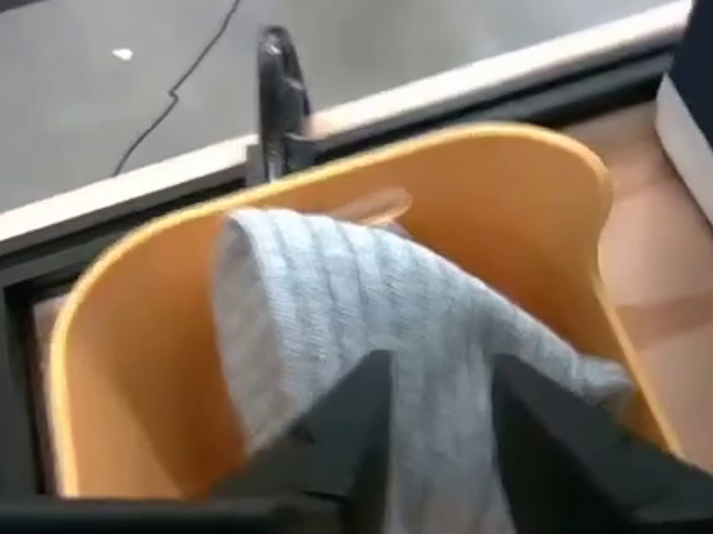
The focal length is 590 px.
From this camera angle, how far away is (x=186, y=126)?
4.115 ft

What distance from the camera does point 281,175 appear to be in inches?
8.92

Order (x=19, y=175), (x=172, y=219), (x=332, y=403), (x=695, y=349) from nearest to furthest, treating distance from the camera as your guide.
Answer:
(x=332, y=403) → (x=172, y=219) → (x=695, y=349) → (x=19, y=175)

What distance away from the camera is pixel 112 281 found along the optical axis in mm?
151

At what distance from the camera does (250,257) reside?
11.4cm

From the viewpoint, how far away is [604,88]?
0.243 m

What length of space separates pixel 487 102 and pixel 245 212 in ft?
0.534

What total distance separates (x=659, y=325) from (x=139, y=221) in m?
0.207

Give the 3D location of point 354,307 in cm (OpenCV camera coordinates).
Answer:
(0.0, 0.8, 11.2)

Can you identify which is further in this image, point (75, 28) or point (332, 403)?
point (75, 28)

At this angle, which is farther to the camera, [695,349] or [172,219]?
[695,349]

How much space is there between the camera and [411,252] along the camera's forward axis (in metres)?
0.118

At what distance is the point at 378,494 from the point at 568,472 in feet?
0.091

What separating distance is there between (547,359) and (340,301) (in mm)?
49

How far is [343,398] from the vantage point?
8.4 centimetres

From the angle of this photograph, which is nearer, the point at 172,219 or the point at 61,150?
the point at 172,219

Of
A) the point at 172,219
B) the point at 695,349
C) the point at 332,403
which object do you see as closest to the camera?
the point at 332,403

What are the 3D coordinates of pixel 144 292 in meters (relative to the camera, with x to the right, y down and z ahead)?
(-0.057, 0.007, 0.162)

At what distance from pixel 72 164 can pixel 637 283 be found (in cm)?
124.5

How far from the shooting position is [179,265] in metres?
0.162

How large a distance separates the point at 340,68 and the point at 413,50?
0.541 feet

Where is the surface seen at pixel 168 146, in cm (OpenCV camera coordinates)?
(-38.1, -24.4, 123.4)

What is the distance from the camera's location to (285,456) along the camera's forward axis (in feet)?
0.221
